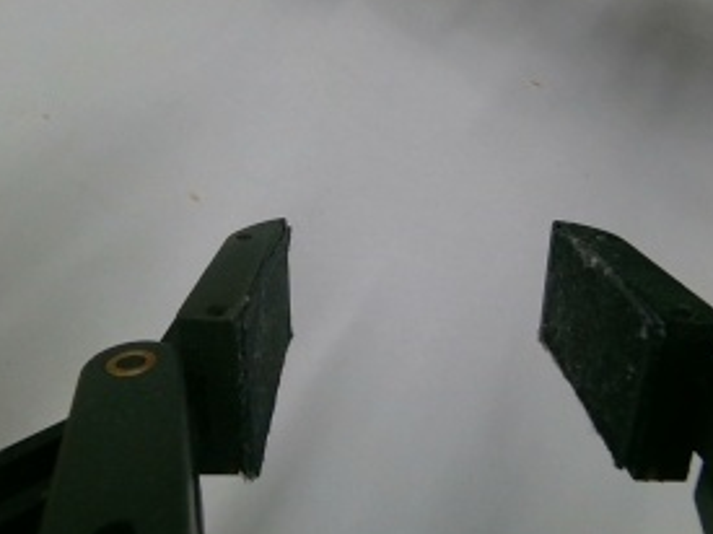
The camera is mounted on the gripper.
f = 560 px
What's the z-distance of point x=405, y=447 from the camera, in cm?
About 16.9 cm.
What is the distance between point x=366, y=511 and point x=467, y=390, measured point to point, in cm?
About 5.0 cm.
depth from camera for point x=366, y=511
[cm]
About 15.9 cm.
